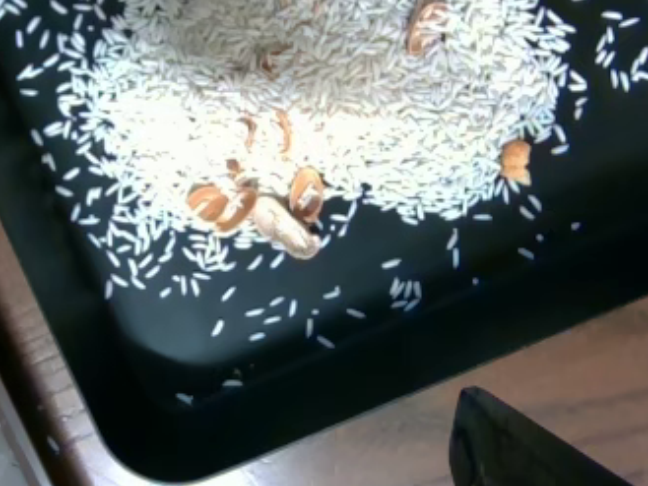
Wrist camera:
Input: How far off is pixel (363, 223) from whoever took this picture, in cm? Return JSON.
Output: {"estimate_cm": 23.4}
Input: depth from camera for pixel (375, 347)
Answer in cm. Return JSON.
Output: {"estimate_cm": 23.5}
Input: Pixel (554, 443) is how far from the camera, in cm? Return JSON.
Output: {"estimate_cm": 8.2}
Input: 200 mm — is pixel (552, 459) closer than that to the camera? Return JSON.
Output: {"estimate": true}
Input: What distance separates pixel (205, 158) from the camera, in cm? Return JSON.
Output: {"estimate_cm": 21.9}
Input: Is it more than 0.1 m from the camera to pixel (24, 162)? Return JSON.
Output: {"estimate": true}
